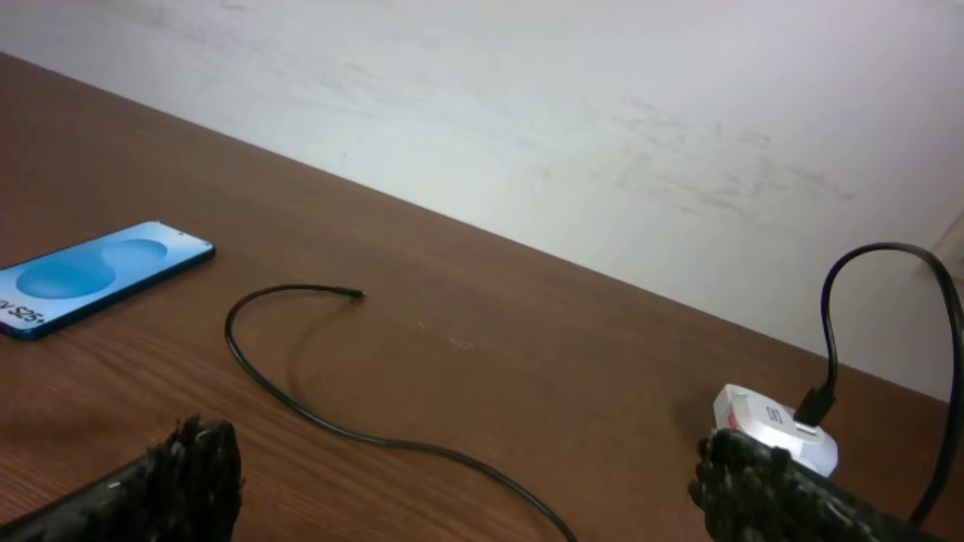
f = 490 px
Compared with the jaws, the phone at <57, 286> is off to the left.
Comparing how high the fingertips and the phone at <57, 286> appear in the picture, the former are lower.
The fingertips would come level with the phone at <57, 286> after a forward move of 23.2 cm.
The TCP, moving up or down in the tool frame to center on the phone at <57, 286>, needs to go 8.2 cm down.
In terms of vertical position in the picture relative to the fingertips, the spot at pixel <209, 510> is further down.
